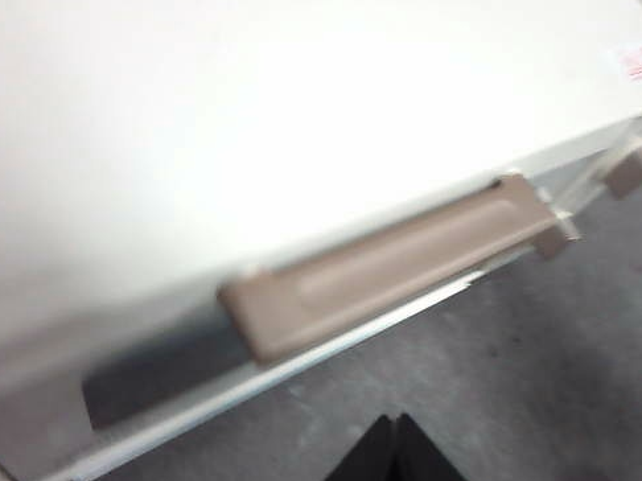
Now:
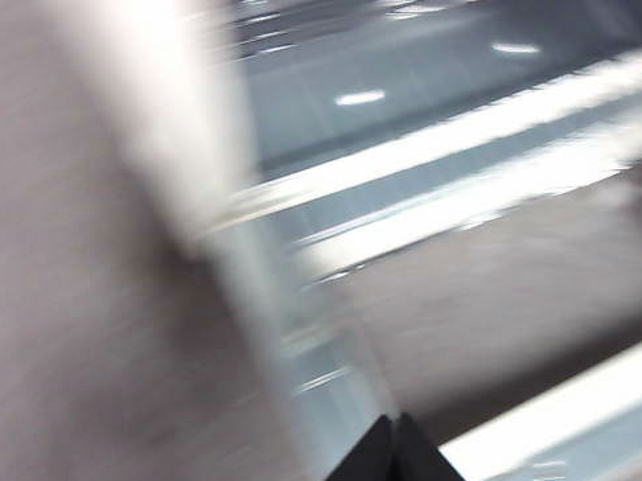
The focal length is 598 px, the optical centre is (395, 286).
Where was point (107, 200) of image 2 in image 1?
out of view
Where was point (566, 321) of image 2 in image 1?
out of view
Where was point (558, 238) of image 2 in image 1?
hidden
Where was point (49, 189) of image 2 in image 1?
out of view
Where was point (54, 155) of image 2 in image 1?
out of view
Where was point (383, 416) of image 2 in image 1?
on the gripper
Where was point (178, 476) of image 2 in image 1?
out of view
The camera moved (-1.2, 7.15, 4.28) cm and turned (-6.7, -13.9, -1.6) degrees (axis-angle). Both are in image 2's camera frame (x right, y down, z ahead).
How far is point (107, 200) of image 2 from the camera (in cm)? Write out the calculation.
In image 1: out of view, so can't triangulate
Depth by eye ≈ 31.2 cm
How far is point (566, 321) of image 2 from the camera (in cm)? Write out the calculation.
In image 1: out of view, so can't triangulate
Depth by eye ≈ 32.5 cm
